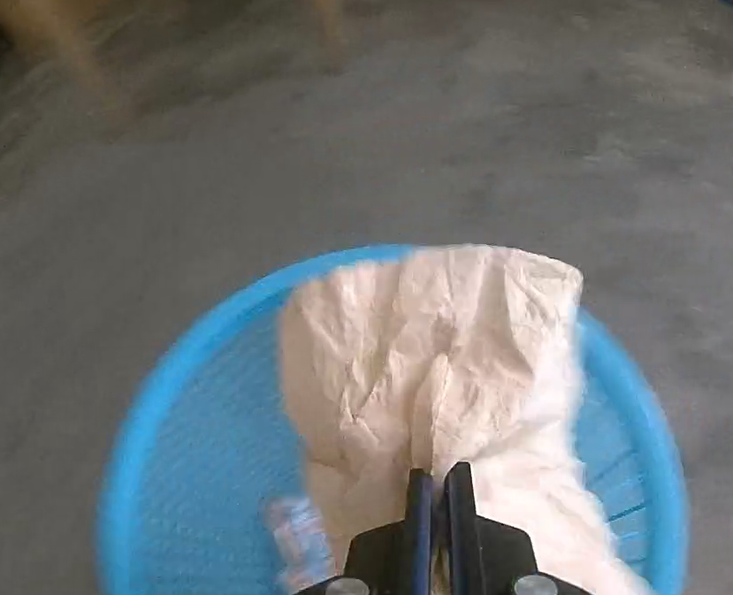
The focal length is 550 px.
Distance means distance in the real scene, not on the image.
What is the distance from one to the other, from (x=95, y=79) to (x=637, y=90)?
72.6 centimetres

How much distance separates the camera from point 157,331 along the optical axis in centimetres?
54.5

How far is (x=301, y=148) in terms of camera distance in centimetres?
62.6

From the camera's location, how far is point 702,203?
470 mm

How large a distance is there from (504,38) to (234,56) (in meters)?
0.407

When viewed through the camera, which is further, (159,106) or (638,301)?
(159,106)

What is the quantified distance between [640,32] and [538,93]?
219mm

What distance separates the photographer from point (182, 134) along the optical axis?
706mm

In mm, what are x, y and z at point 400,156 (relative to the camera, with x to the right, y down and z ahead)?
(34, -155, 583)

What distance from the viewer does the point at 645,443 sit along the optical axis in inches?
7.19

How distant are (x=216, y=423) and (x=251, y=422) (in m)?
0.021

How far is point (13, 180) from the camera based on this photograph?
80.4 centimetres

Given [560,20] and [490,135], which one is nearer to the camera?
[490,135]

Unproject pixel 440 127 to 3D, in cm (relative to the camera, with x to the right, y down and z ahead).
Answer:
(8.0, -19.3, 59.2)

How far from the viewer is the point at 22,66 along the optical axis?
3.570 feet

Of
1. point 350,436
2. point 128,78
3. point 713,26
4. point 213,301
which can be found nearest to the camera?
point 350,436

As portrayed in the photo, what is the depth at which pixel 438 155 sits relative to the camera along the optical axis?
1.877 ft
